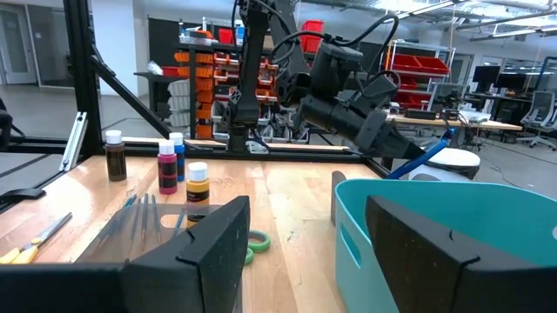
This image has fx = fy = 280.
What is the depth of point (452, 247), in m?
0.06
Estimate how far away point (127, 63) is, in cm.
490.9
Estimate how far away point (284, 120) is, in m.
2.46
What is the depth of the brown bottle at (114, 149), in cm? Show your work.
Actual size ≈ 10.1 cm
Edges: (113, 131), (118, 181)
Apparent size = √((118 − 113)² + (181 − 131)²) = 50 px
Distance = focal length × actual size / apparent size = 280 × 10.1 / 50 = 56.6 cm
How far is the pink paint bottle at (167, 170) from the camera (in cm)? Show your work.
Actual size ≈ 10.2 cm
Edges: (166, 140), (168, 194)
Apparent size = √((168 − 166)² + (194 − 140)²) = 54 px
Distance = focal length × actual size / apparent size = 280 × 10.2 / 54 = 52.9 cm
